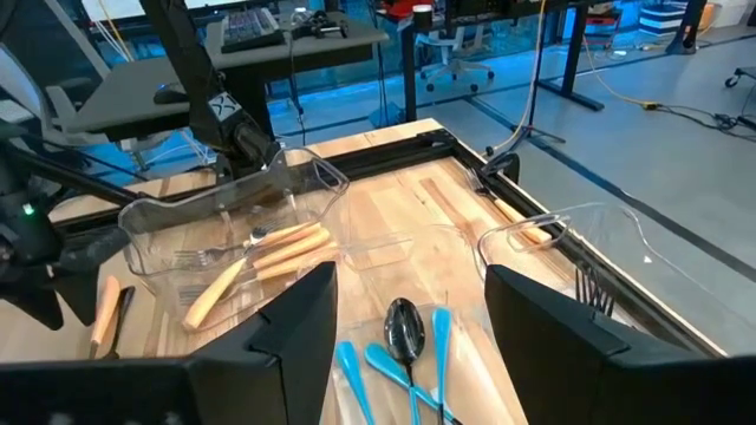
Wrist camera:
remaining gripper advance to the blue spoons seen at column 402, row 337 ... 22 cm
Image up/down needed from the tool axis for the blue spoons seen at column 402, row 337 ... down
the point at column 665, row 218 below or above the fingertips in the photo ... above
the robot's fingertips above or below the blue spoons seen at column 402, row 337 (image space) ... above
